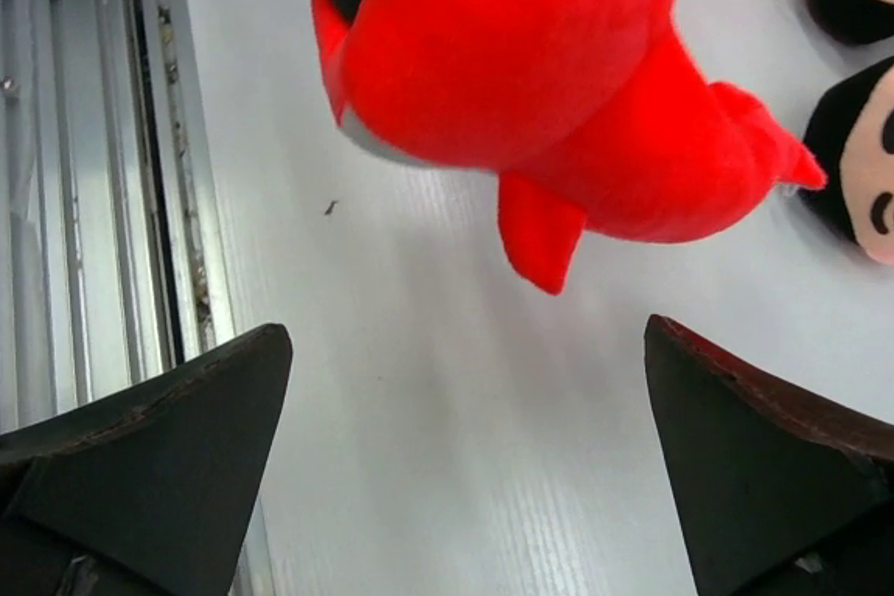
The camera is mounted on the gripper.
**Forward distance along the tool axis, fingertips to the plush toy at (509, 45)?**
Roughly 0.064 m

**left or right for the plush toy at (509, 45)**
Right

